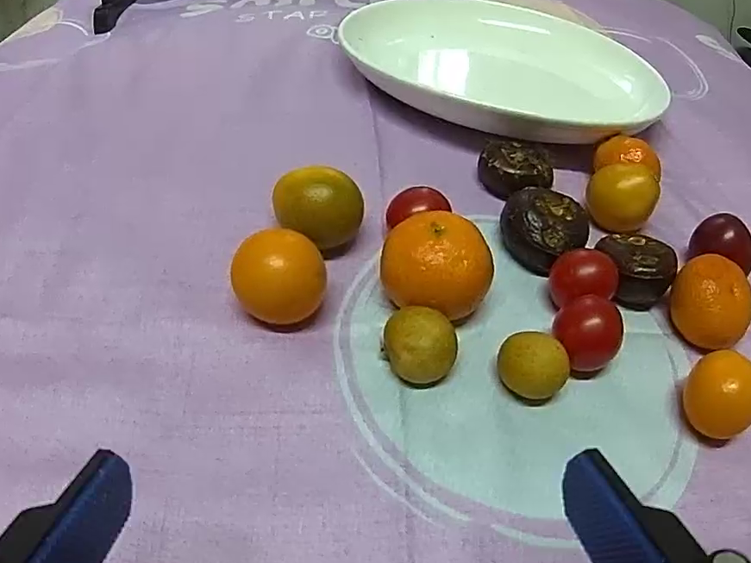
**From the middle of the image, which direction, right or left, should a sideways sweep go so that it meets the red fruit at (586,324) on its way to the border?**
Right

**If a push sent the red fruit at (586,324) sliding toward the orange at (438,262), which direction would it head from the camera's viewpoint, left or right?**
Left

**If this photo were rotated 360 degrees, which side would the dark brown fruit at (539,222) be on, right or left?**
Right

